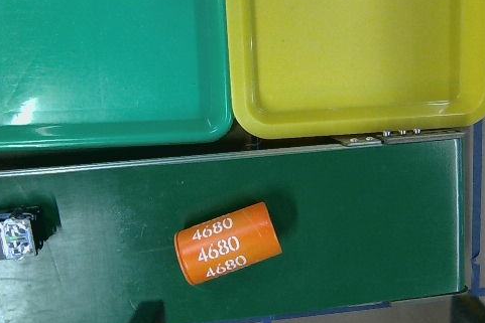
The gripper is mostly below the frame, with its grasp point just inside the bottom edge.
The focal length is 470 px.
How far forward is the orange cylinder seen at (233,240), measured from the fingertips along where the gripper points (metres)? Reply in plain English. The fingertips would come level with the orange cylinder seen at (233,240) after a forward move of 0.220 metres.
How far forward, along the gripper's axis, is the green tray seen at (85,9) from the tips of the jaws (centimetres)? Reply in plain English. The approach-axis offset between the TCP and the green tray seen at (85,9) is 29.3 centimetres.
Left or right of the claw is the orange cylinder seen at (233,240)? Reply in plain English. To center on the orange cylinder seen at (233,240), the arm must translate left.
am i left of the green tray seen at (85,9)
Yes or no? no
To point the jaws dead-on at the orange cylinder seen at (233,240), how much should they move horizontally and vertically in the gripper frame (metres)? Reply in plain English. To center the orange cylinder seen at (233,240) on the tool axis, the gripper moves 0.043 metres to the left and 0.050 metres down.
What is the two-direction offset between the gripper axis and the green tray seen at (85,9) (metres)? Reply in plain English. The sideways and vertical offset from the gripper's axis to the green tray seen at (85,9) is 0.185 metres to the left and 0.148 metres up.
